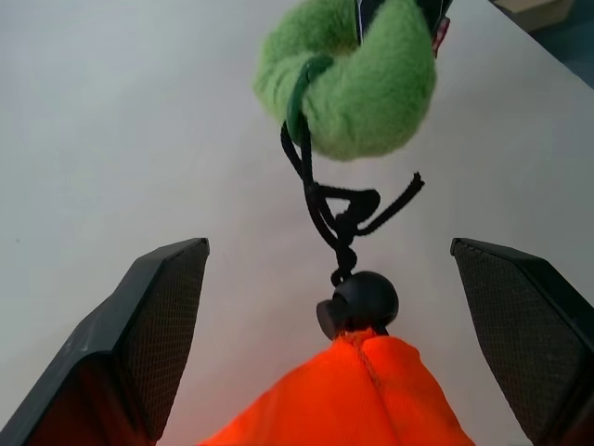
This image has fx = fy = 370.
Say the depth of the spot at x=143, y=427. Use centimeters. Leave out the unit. 6.6
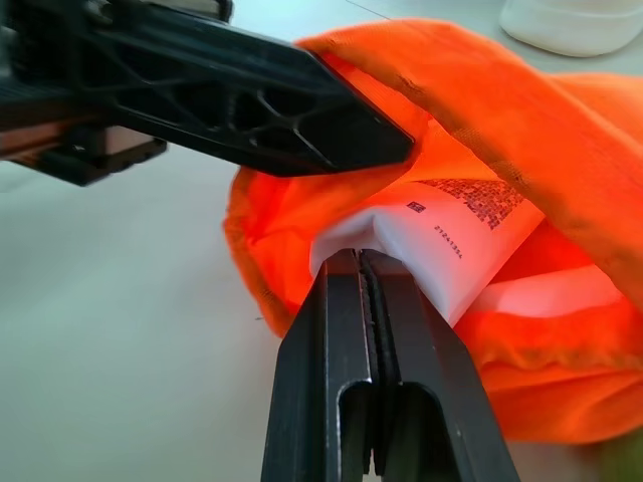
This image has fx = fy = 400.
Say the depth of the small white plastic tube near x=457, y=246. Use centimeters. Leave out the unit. 9.4
